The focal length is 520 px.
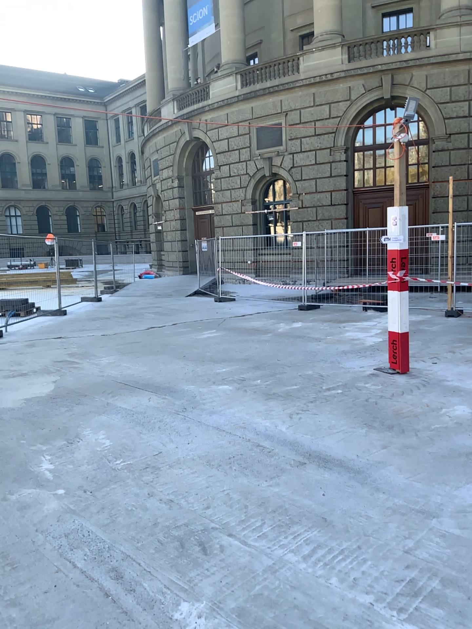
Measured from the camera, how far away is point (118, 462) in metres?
3.88

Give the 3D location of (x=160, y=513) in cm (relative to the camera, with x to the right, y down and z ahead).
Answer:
(-45, 123, 313)

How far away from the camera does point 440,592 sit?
239cm

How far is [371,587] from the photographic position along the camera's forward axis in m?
2.43

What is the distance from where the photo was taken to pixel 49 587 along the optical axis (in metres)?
2.46

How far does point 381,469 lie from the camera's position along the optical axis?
3.68 metres

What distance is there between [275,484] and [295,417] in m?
1.33

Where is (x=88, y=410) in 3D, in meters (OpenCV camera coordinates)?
(-1.39, 0.98, 4.97)

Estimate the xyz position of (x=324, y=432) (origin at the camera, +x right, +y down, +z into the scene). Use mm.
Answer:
(756, 1055, 4414)

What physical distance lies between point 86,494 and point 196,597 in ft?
4.25

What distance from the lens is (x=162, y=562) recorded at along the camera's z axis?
8.66 feet

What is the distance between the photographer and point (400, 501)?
322 centimetres

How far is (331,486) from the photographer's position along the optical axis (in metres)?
3.43

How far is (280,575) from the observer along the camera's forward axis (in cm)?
253

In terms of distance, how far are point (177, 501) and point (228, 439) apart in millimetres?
1076
